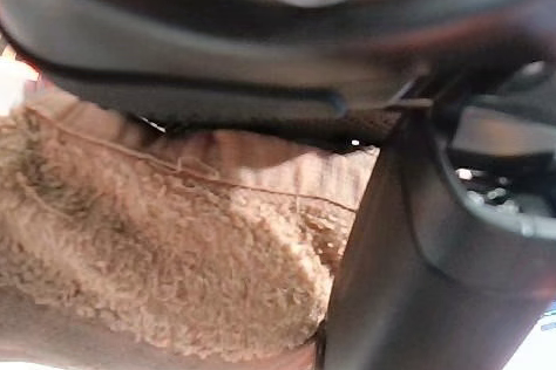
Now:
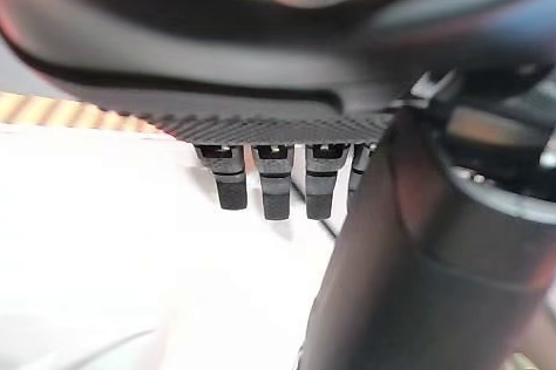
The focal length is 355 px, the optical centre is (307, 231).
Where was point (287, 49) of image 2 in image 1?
on the gripper
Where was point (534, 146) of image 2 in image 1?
on the gripper
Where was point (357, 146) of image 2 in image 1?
on the gripper
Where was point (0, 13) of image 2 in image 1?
on the gripper
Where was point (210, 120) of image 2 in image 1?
on the gripper
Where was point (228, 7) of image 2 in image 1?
on the gripper
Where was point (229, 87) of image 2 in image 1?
on the gripper
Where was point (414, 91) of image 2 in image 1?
on the gripper
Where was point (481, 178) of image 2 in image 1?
on the gripper
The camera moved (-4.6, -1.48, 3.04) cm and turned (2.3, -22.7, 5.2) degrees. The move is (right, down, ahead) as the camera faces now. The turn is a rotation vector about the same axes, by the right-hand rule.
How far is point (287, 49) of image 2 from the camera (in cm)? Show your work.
Same point in image 1: it moves with the camera, so can't triangulate
Estimated depth ≈ 5.0 cm
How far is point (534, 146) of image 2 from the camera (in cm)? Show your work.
Same point in image 1: it moves with the camera, so can't triangulate
Estimated depth ≈ 6.3 cm
